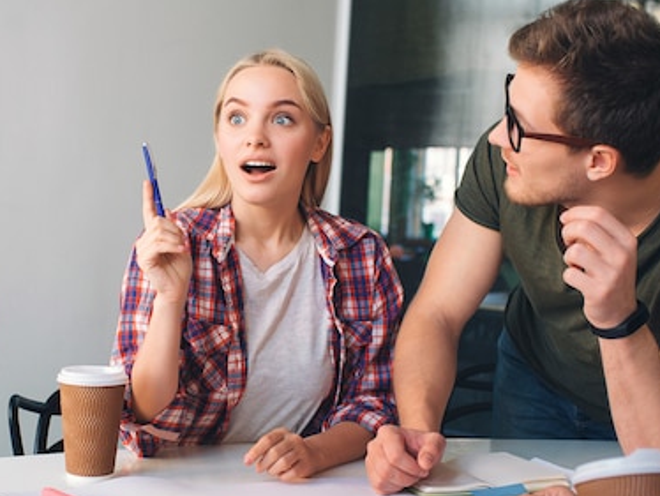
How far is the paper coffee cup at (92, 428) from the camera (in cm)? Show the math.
Opposite edges: (92, 365), (92, 478)
Real size ≈ 17.3 cm
Size in the image = 478 - 365 = 113 px
Focal length ≈ 980 px
Depth = focal length * real size / size in the image = 980 * 17.3 / 113 = 150.0 cm
